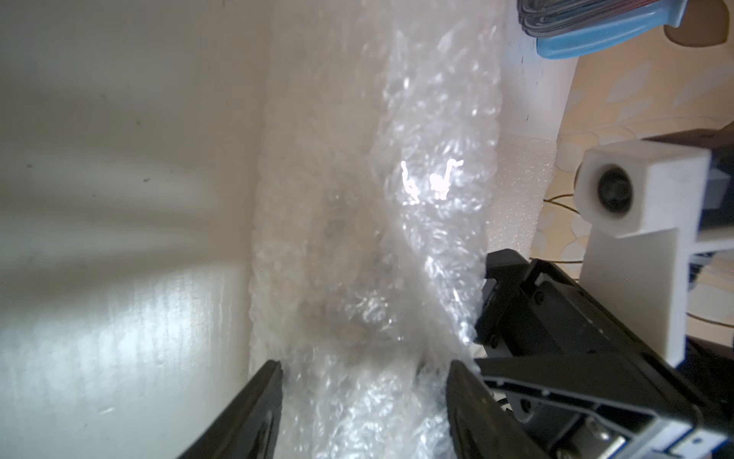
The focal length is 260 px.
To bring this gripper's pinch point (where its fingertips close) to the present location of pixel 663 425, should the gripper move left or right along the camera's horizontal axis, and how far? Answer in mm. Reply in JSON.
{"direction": "right", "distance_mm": 114}

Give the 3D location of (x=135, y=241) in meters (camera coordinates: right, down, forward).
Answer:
(-0.087, 0.005, 0.097)

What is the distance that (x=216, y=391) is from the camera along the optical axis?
0.13 metres

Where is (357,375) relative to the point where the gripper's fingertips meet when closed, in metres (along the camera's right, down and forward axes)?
(-0.003, 0.000, -0.002)

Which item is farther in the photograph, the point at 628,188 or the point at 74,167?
the point at 628,188

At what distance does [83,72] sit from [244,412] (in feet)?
0.35

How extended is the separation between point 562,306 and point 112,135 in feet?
0.70

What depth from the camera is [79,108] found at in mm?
79

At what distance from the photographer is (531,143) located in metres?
0.42

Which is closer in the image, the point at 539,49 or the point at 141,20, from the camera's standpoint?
the point at 141,20

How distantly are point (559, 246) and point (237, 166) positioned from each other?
0.73m

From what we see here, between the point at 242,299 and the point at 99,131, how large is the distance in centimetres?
8.4

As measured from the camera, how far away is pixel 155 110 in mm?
91

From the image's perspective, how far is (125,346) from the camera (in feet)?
0.34

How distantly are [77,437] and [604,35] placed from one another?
51.4 cm

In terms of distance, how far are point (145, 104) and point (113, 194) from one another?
0.03 meters

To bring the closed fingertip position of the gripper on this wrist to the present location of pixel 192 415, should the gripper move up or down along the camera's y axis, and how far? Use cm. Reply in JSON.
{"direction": "down", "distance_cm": 3.8}

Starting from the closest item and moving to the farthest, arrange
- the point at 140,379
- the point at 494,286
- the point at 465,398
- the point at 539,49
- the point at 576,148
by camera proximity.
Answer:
the point at 465,398, the point at 140,379, the point at 494,286, the point at 539,49, the point at 576,148

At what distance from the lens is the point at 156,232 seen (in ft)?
0.33

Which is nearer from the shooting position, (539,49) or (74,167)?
(74,167)

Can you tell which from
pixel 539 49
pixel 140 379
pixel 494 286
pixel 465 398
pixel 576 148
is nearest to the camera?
pixel 465 398

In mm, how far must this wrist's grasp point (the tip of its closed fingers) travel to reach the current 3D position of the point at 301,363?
24

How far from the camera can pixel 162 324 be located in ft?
0.36

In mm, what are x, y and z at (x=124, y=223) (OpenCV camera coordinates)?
(-88, -1, 93)

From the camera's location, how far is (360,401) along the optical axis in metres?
0.09

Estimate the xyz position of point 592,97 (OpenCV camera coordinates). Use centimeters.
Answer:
(50.0, -26.9, 56.3)

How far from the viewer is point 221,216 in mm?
116
